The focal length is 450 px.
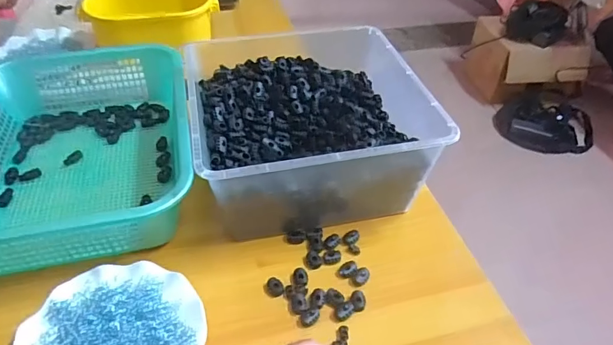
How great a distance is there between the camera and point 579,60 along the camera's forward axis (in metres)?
1.507

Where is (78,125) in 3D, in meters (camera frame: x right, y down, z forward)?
(-0.368, -0.075, 0.721)

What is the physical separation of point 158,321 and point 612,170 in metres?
1.487

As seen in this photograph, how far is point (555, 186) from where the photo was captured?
62.20 inches

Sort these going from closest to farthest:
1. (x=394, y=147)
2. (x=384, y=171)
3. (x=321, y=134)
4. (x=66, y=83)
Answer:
(x=394, y=147), (x=384, y=171), (x=321, y=134), (x=66, y=83)

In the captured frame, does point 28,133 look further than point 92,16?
No

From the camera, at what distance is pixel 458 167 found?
182.0 centimetres

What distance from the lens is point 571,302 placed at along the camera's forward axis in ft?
5.396

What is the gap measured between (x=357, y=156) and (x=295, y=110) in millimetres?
189

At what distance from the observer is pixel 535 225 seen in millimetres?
1681

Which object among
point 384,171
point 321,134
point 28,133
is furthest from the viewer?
point 28,133

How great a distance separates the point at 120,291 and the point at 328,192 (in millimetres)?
258

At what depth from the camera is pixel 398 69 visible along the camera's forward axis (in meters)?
0.616

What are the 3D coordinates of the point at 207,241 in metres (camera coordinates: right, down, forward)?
(-0.129, 0.090, 0.582)

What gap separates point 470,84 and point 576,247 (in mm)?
717

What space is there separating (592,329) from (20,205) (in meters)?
1.789

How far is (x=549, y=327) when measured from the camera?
1.713 metres

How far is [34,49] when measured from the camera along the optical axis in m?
0.894

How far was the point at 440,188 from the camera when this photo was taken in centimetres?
189.9

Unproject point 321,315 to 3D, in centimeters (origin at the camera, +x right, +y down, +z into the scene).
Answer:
(1.6, 15.6, 49.0)

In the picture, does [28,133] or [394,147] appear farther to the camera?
[28,133]

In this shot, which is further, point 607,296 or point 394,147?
point 607,296

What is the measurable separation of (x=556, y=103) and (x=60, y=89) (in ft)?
4.828
